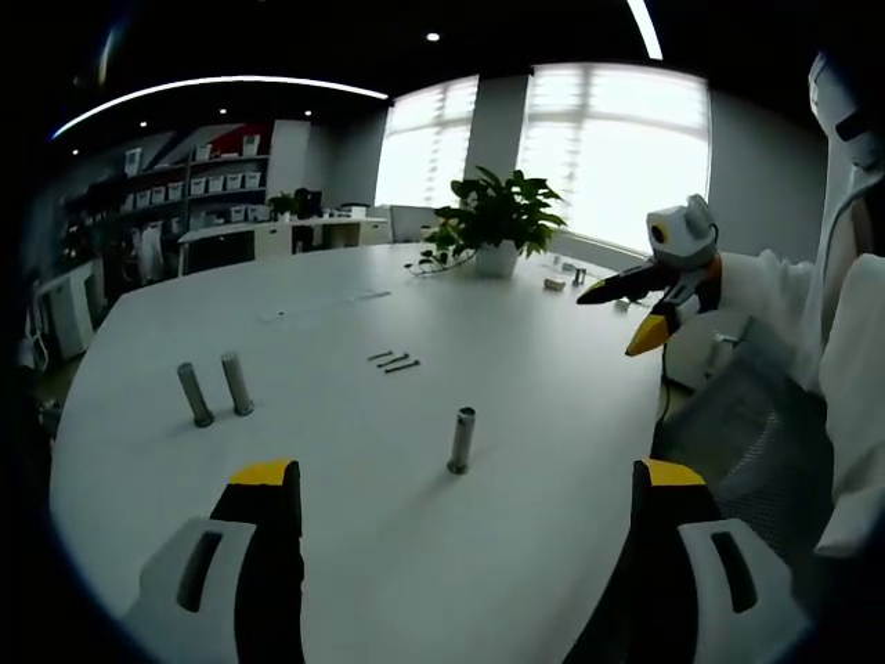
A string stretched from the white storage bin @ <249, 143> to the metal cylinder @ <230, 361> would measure 549.6 cm.
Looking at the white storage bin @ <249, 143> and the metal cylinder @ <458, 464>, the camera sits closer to the metal cylinder.
